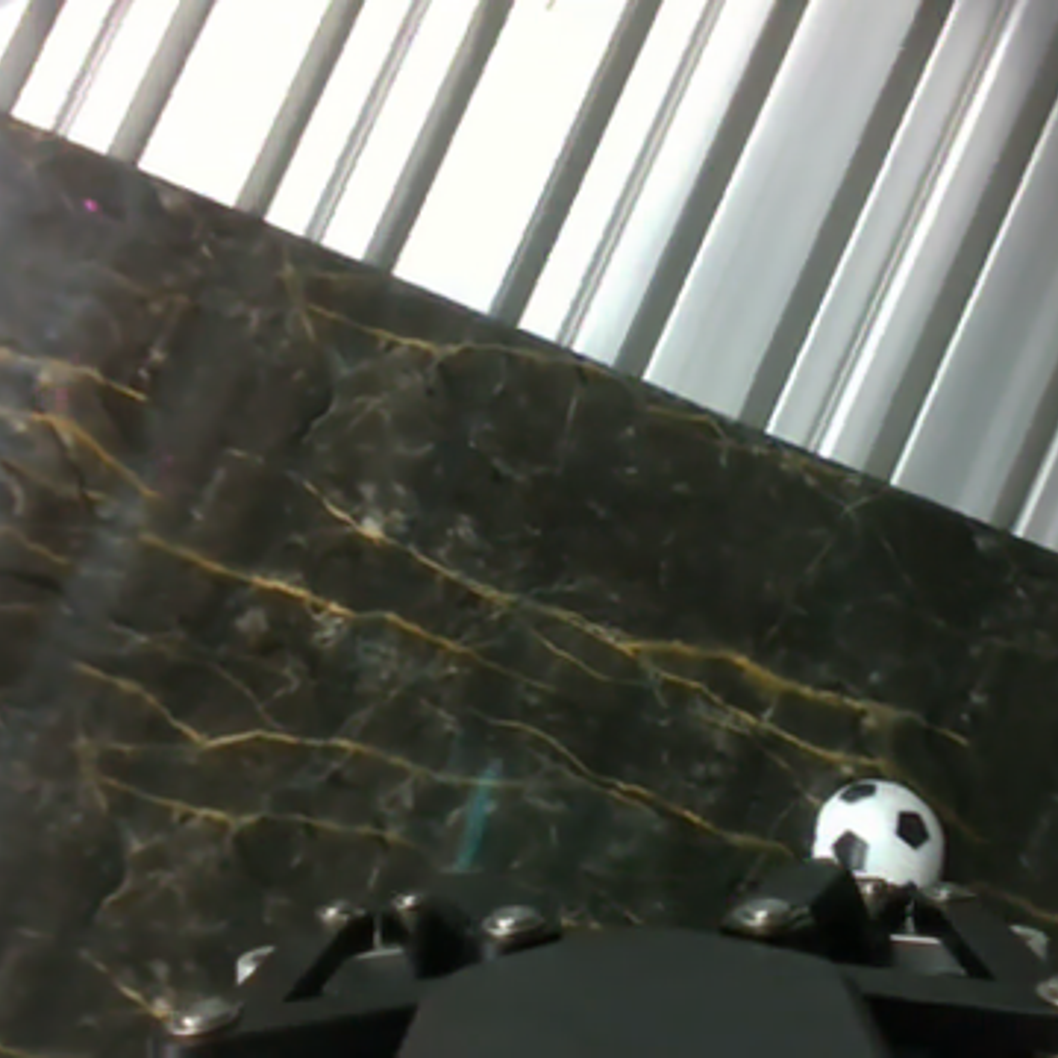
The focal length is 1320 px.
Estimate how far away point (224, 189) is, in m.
0.39
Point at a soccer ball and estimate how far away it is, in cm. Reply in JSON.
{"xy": [880, 827], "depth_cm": 35.3}
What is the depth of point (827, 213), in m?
0.39
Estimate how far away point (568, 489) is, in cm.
38.6
